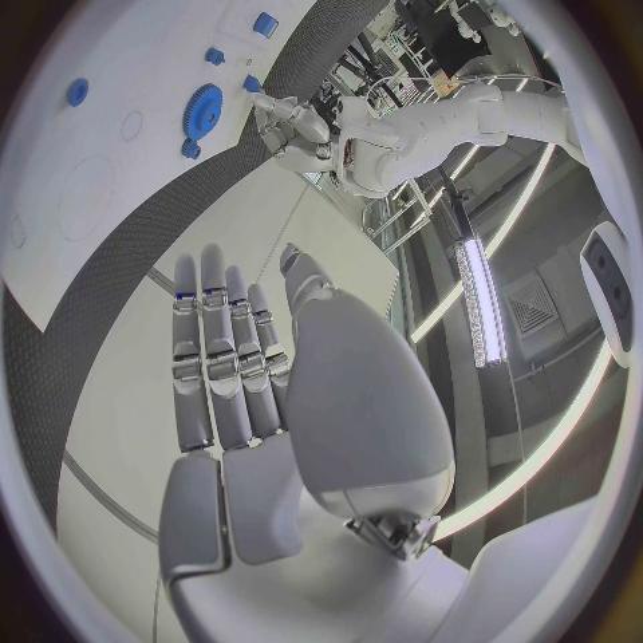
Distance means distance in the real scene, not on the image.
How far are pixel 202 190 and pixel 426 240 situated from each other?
3.50 meters

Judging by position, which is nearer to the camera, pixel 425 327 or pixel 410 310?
pixel 425 327

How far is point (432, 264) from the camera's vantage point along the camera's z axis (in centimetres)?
259.6

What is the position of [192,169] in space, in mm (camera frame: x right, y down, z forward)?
(-190, -187, 203)

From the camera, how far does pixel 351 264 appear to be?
134.0cm

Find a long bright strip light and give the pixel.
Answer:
[481, 302]

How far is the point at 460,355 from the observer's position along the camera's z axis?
1.72 meters

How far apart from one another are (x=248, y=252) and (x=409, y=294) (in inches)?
91.82

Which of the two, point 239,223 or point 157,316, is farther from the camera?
point 239,223

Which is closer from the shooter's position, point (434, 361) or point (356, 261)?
point (356, 261)

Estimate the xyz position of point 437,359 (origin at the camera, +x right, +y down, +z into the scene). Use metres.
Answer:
(1.518, 0.386, 1.949)

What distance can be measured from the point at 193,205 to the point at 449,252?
332.1cm

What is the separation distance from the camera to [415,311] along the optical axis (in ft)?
7.83

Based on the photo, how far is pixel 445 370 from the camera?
180.2 centimetres

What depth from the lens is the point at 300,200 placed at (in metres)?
1.19

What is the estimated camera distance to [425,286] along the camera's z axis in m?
2.55

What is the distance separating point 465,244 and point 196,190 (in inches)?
31.95

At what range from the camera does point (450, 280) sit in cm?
223.5
